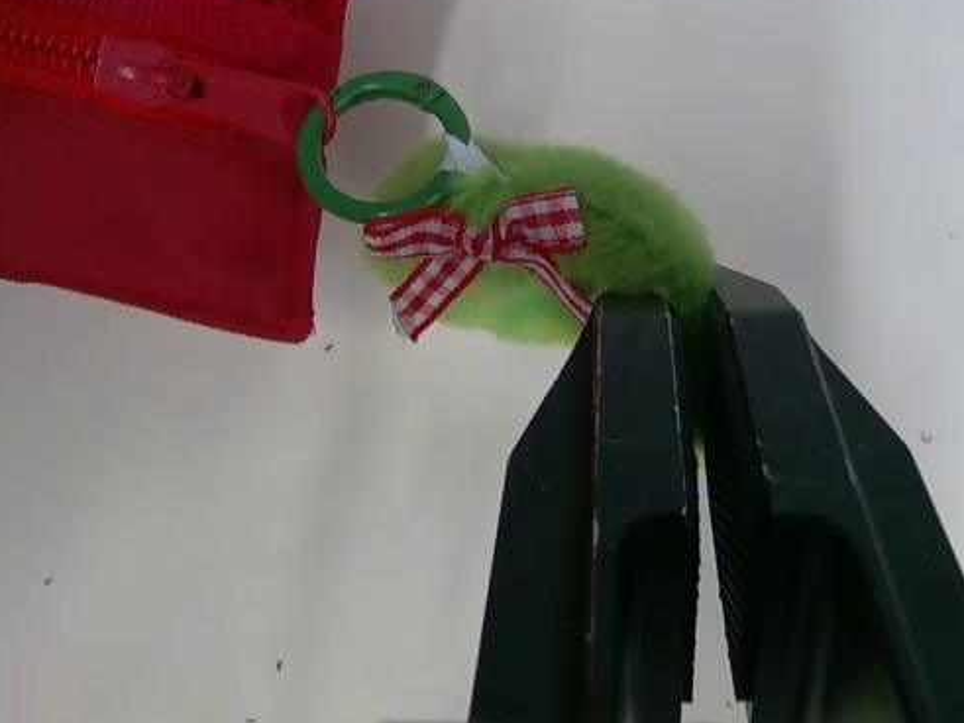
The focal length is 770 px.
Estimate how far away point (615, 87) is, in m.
0.198
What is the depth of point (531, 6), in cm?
19.9
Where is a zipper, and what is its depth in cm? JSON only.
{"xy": [73, 59], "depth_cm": 11.2}
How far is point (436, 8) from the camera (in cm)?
19.0
